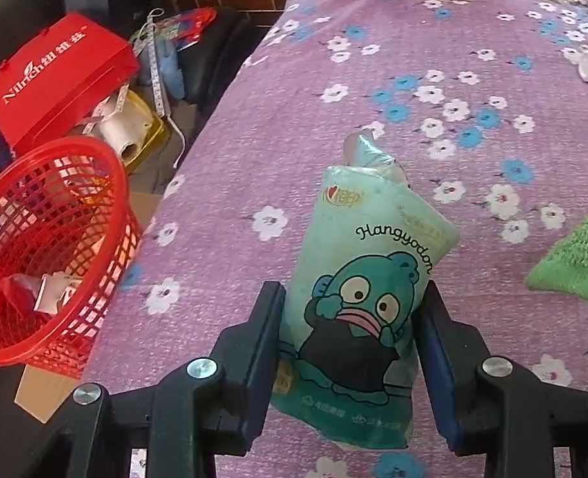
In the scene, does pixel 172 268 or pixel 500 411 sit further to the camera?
pixel 172 268

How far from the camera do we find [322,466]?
163 mm

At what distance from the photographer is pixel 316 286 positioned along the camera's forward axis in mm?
105

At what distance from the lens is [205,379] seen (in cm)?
8.0

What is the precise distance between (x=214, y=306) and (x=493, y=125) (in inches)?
9.23

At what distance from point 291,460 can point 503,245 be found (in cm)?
16.5

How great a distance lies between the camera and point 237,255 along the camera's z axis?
24.5 centimetres

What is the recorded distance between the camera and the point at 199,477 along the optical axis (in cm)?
5.7

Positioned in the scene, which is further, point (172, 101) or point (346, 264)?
point (172, 101)

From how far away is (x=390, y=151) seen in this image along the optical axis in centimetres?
26.8

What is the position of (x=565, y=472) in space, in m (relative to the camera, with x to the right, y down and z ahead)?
(0.121, 0.118, 0.132)

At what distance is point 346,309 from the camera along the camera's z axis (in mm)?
100

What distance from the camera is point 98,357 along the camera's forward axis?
0.225 metres

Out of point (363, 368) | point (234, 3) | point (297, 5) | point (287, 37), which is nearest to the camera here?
point (363, 368)

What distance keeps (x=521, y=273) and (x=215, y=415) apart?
7.42 inches

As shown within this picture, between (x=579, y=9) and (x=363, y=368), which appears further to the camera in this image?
(x=579, y=9)

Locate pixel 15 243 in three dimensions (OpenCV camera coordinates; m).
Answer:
(-0.286, 0.015, 0.331)

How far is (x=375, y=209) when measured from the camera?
10.6 centimetres

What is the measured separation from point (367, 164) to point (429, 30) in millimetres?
317

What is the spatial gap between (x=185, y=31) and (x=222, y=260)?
2.993 ft

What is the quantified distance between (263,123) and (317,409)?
0.253m

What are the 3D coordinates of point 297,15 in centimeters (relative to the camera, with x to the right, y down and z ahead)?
(-0.3, -25.8, 40.8)

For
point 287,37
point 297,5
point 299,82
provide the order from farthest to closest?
point 297,5 → point 287,37 → point 299,82
